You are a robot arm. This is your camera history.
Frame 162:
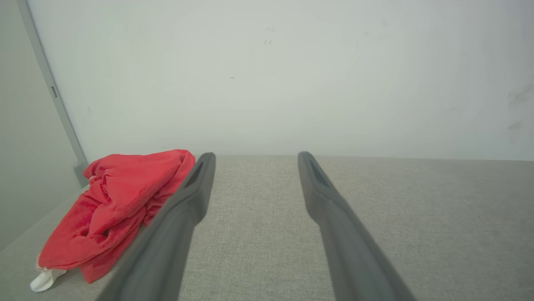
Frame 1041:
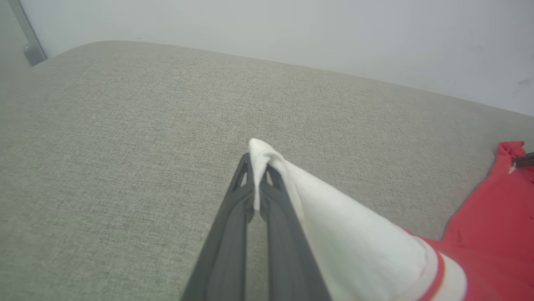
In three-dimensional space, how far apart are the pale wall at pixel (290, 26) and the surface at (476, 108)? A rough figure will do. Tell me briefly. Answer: Somewhere around 43 cm.
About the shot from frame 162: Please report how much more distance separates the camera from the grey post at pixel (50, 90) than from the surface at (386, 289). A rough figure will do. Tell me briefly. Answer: By about 58 cm.
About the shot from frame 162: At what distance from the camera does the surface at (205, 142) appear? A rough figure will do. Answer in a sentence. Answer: Its depth is about 70 cm.
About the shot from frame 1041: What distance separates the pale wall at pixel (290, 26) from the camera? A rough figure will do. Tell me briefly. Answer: 52 cm from the camera.
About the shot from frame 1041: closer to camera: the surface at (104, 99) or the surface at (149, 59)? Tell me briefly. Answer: Closer: the surface at (104, 99)
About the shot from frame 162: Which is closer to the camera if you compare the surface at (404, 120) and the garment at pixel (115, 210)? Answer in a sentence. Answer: The garment at pixel (115, 210) is nearer the lens.
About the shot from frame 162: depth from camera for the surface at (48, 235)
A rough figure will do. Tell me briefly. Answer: 30 cm.
